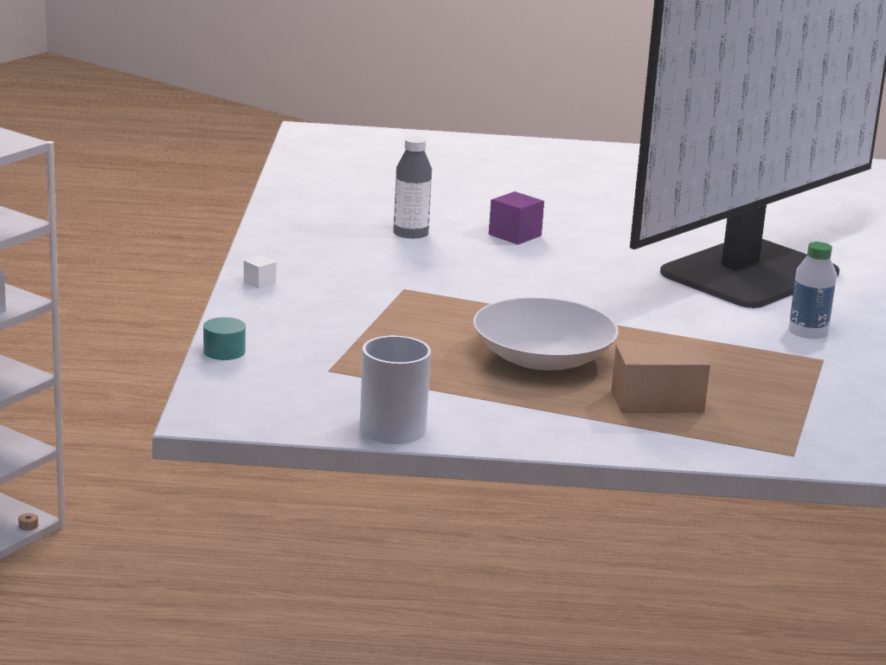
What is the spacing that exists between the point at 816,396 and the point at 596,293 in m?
0.38

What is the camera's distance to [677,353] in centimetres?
214.4

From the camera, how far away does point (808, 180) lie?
258.9 cm

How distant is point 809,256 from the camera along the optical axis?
234.1 centimetres

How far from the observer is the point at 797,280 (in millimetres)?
2354

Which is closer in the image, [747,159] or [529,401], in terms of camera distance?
[529,401]

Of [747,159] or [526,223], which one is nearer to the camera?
[747,159]

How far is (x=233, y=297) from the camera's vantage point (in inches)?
93.99

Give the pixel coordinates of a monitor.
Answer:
(752, 127)

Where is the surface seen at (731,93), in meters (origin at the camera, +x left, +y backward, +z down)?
(-0.372, -2.386, -0.307)

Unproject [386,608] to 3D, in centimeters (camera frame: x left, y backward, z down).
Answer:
(9.7, -316.3, 47.1)

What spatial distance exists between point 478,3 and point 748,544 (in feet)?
7.48

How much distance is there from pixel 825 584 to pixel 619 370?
1.34 metres

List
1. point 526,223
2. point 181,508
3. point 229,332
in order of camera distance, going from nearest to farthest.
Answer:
point 229,332, point 526,223, point 181,508

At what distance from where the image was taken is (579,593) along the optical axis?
3242 millimetres

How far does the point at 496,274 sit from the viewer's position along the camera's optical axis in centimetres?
251.0

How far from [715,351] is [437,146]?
33.63 inches

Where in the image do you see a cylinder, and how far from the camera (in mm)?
(224,338), 2196 mm

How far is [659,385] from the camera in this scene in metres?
2.12
